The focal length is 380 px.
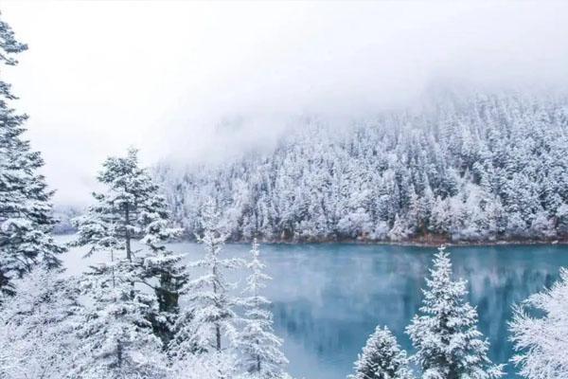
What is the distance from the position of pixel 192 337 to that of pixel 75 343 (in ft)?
17.5

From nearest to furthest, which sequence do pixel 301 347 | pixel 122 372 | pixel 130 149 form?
pixel 122 372
pixel 130 149
pixel 301 347

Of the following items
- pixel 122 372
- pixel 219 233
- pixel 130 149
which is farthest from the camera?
pixel 219 233

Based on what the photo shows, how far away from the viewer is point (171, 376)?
55.4 ft

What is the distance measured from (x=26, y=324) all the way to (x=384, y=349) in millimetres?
21911

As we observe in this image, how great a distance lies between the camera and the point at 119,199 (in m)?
17.4

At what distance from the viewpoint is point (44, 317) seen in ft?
57.5

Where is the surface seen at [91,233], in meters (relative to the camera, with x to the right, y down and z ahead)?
(-8.57, 1.96, 17.00)

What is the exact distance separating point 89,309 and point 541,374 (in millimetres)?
18680

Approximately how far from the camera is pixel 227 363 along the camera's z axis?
1859 cm

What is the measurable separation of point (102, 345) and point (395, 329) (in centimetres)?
5124

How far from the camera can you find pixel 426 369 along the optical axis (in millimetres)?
22766

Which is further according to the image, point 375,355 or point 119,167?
point 375,355

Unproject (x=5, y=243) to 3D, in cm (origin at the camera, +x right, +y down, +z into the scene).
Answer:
(-1271, 244, 1742)

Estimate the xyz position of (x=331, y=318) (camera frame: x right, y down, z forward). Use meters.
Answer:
(8.16, 22.06, 65.25)

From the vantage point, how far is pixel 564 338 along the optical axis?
15055 mm

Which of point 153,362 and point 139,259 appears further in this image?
point 139,259

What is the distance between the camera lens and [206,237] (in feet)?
67.7

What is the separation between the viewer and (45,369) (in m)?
15.1

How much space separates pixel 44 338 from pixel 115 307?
4.46 m

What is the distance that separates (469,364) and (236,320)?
13.3m

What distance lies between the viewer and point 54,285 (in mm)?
18812
